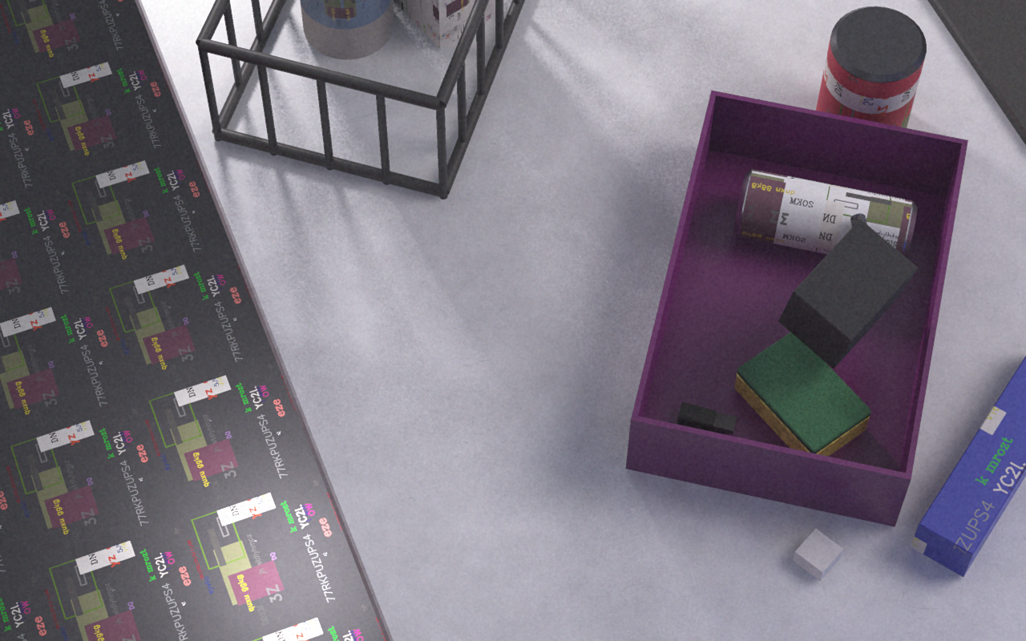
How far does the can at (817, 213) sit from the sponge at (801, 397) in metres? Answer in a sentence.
The distance of the sponge at (801, 397) from the can at (817, 213) is about 0.15 m.
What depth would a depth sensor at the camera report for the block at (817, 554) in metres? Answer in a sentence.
In this image, the depth of the block at (817, 554) is roughly 1.61 m.
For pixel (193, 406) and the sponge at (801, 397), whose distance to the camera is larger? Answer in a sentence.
Between pixel (193, 406) and the sponge at (801, 397), the more distant from the lens is pixel (193, 406).
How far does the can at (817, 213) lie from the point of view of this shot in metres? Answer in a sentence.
The can at (817, 213) appears at a camera distance of 1.72 m.
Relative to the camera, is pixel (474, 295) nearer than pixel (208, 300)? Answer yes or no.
yes
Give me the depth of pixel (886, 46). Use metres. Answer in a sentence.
Pixel (886, 46) appears at a camera distance of 1.73 m.
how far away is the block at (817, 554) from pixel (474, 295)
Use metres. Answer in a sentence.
The straight-line distance between pixel (474, 295) and the block at (817, 554) is 0.34 m.
